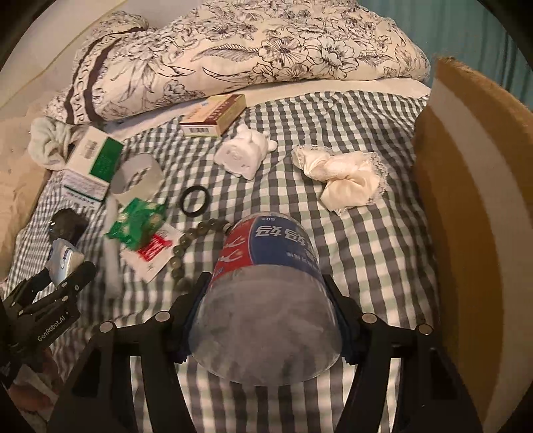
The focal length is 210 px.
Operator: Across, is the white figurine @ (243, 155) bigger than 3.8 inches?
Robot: no
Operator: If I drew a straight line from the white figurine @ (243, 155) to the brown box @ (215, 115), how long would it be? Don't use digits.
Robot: five inches
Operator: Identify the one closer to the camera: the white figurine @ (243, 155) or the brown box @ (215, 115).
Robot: the white figurine
